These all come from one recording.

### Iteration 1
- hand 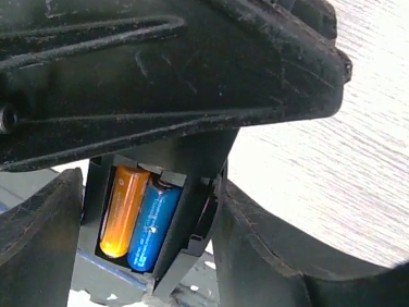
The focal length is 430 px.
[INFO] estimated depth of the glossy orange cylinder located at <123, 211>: 134 mm
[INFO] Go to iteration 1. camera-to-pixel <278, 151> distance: 264 mm
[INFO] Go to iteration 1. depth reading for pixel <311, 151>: 261 mm

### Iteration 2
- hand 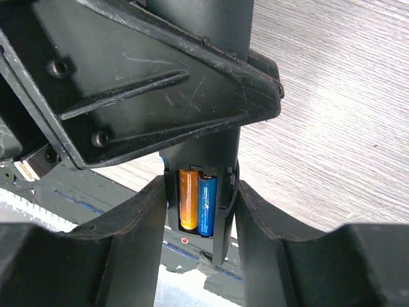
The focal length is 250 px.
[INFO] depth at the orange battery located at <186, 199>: 134 mm
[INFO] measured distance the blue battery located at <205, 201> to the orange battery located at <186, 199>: 10 mm
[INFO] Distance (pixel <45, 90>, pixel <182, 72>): 48 mm

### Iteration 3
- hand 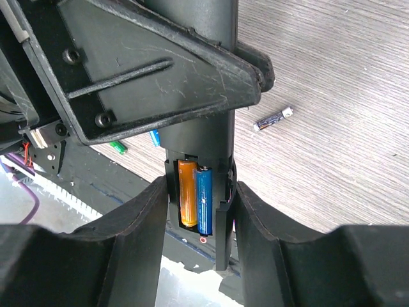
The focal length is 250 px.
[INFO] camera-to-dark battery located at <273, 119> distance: 264 mm
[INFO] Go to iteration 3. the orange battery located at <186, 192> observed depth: 138 mm
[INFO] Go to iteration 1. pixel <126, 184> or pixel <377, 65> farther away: pixel <377, 65>
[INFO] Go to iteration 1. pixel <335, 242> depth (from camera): 289 mm
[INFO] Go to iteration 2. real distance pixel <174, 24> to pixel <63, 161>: 69 mm
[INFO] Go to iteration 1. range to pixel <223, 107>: 91 mm
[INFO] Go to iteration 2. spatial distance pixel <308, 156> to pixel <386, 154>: 71 mm
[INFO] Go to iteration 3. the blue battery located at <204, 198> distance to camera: 136 mm
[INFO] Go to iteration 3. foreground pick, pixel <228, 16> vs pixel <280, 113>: pixel <228, 16>
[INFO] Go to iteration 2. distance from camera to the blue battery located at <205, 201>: 133 mm
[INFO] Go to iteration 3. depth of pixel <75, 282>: 50 mm
